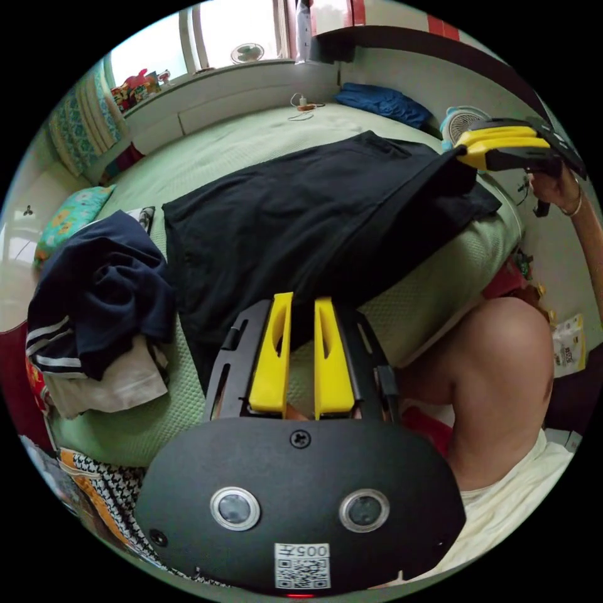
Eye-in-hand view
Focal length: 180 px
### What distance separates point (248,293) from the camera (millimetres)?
210 mm.

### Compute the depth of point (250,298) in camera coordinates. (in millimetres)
207 mm.

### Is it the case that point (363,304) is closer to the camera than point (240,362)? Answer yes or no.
No.

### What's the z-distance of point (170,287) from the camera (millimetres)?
206 mm.

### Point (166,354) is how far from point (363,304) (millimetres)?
271 mm.

